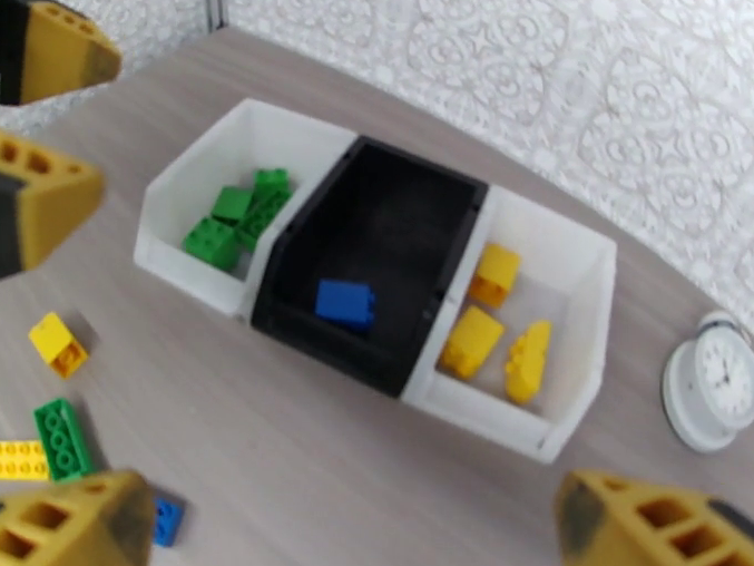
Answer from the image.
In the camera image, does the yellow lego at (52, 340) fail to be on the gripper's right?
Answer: yes
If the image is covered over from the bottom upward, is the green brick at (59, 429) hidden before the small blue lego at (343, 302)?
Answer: yes
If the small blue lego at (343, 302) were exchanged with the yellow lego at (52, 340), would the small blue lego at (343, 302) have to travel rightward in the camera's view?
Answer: no
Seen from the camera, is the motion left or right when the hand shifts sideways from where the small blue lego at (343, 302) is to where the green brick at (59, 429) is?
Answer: left
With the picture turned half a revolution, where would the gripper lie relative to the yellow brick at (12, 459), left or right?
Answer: left
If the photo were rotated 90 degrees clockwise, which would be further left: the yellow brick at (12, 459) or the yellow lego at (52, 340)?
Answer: the yellow brick
